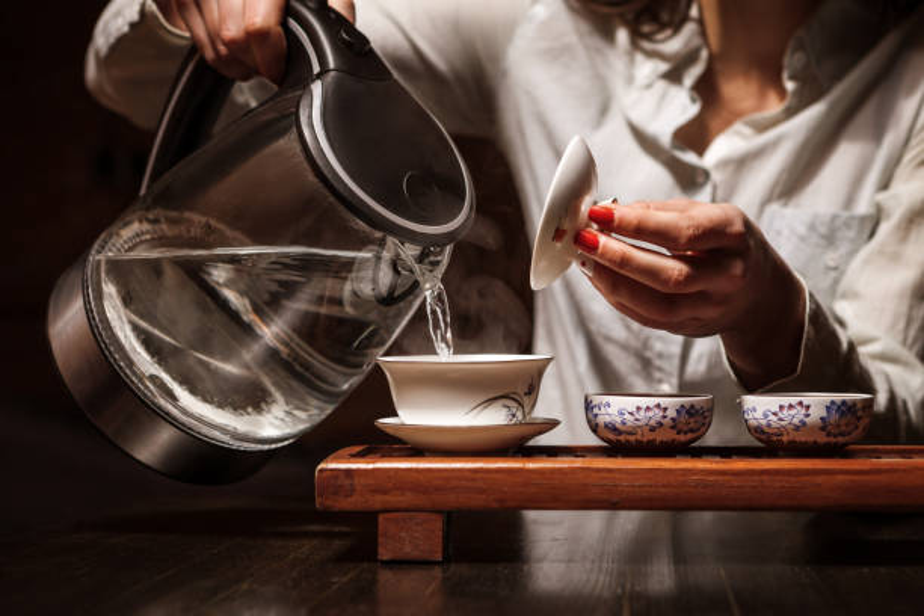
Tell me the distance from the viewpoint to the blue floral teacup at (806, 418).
0.786 meters
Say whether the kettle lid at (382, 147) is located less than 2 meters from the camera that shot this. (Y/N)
Y
